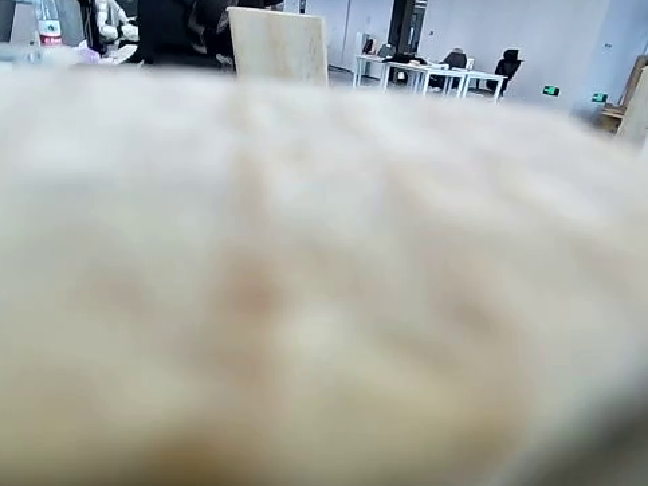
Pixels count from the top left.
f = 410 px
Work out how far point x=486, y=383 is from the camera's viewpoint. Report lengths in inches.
2.3 inches.
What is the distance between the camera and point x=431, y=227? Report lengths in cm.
9.0 centimetres.
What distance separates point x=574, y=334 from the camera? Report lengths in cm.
6.8 centimetres.
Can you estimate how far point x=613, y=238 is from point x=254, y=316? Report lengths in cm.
8.6 centimetres.
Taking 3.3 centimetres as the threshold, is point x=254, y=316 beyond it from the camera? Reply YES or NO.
YES.
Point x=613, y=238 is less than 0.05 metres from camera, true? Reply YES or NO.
NO.
